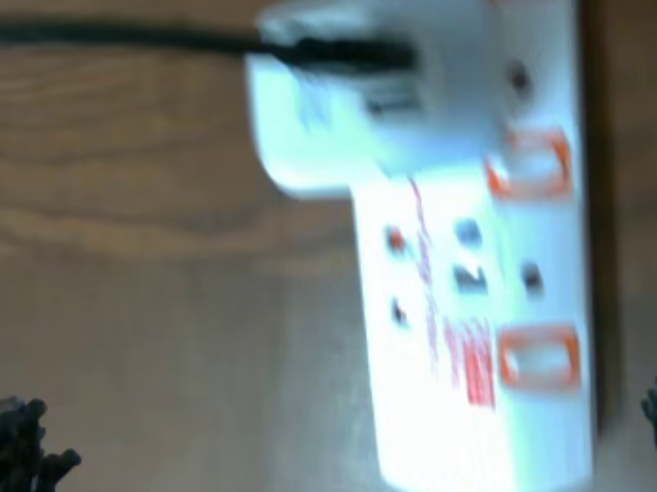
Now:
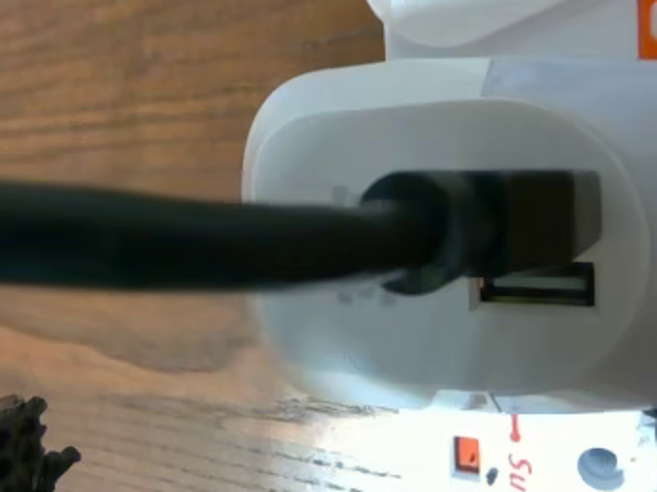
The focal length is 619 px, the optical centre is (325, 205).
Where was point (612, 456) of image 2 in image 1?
[475, 228]
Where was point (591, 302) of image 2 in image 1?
[422, 110]
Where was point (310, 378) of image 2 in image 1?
[292, 177]
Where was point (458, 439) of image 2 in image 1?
[389, 229]
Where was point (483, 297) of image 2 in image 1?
[374, 115]
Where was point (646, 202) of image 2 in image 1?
[443, 55]
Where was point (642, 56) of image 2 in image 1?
out of view
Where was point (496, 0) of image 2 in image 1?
out of view
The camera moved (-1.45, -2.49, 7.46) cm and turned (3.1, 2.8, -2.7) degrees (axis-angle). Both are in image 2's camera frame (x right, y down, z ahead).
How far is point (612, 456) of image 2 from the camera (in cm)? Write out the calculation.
Match in image 1: (475, 228)
Lens distortion: small
With the camera's turn undone = (475, 228) rotated by (-3.1, -2.8, 2.7) degrees = (442, 268)
Parallax in y = 268 − 456 = -188 px
Pixels from centre = 268 − 205 = 63 px
Depth = (focal length × move down − pixels from centre × move ahead) / parallax = (619 × (-2.49) − 63 × 7.46) / (-188) = (-1541.31 − 469.98) / (-188) = -2011.29 / (-188) = 10.7 cm
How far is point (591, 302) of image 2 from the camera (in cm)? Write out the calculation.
Match in image 1: (422, 110)
Lens distortion: small
With the camera's turn undone = (422, 110) rotated by (-3.1, -2.8, 2.7) degrees = (394, 148)
Parallax in x = 394 − 591 = -197 px
Pixels from centre = 394 − 325 = 69 px
Depth = (focal length × move right − pixels from centre × move ahead) / parallax = (619 × (-1.45) − 69 × 7.46) / (-197) = (-897.55 − 514.74) / (-197) = -1412.29 / (-197) = 7.2 cm
